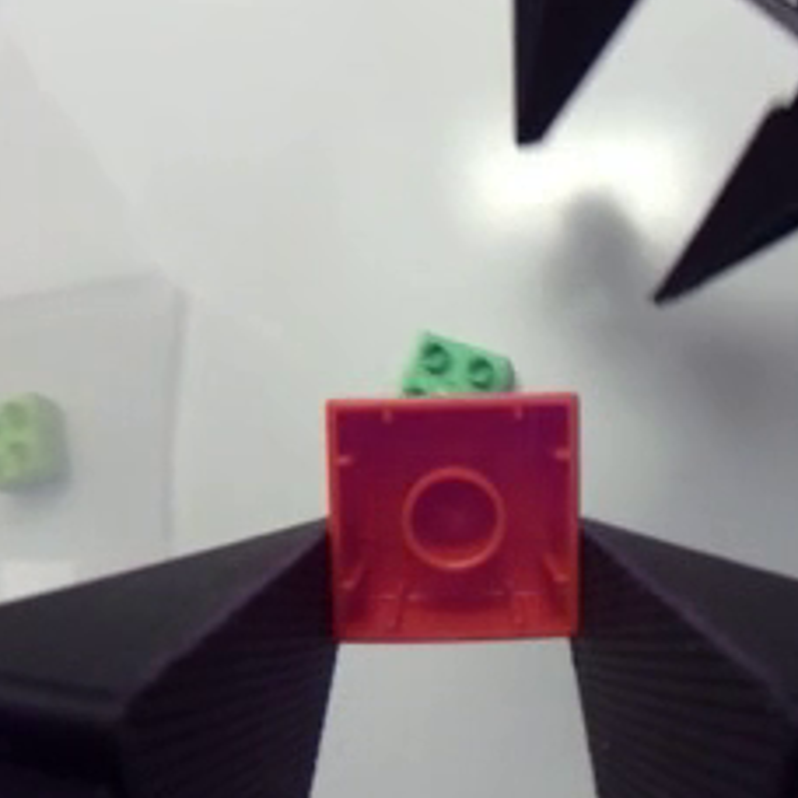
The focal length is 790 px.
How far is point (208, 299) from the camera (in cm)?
30.7
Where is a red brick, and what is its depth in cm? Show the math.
Location: (456, 512)
Edges: (327, 523), (575, 515)
Span in the image = √((575 − 327)² + (523 − 515)²) = 248 px
Actual span ≈ 3.3 cm
Depth = focal length × actual span / span in the image = 790 × 3.3 / 248 = 10.5 cm
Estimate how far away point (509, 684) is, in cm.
23.9
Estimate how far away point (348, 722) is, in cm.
24.1
